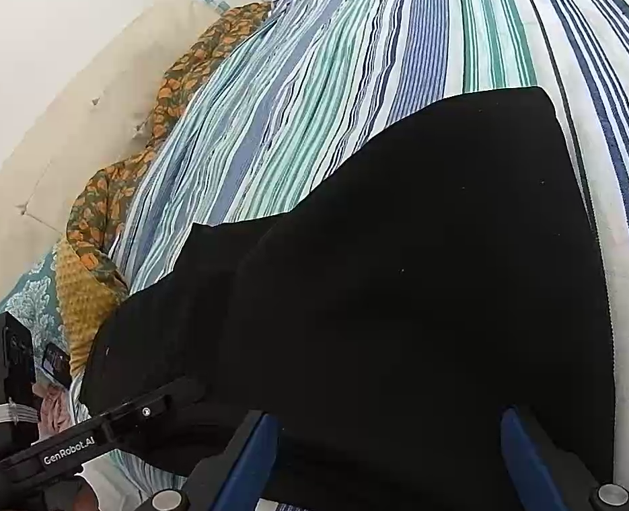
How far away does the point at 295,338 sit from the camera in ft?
0.619

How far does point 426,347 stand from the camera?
0.132 metres

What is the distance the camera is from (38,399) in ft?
3.027

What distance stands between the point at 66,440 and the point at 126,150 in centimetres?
120.0

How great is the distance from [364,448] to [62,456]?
0.555 ft

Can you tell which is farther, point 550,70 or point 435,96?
point 435,96

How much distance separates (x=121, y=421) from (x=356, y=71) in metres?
0.383

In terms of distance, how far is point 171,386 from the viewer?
25.0cm

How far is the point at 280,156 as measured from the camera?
17.39 inches

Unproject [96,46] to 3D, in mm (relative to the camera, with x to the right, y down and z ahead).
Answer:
(-877, -834, 1320)

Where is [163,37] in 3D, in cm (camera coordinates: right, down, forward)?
(-62.0, -86.6, 141.3)

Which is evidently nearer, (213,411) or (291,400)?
(291,400)

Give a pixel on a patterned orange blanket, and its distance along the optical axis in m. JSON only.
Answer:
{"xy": [123, 182], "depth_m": 0.966}

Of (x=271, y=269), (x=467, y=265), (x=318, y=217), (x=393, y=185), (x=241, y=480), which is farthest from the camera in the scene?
(x=271, y=269)

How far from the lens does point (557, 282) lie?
0.347 feet

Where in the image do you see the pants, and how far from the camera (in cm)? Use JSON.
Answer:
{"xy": [412, 283], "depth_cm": 14.5}

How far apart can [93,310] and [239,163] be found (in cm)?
43.9

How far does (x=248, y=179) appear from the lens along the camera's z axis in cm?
50.2

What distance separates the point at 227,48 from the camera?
4.035 feet
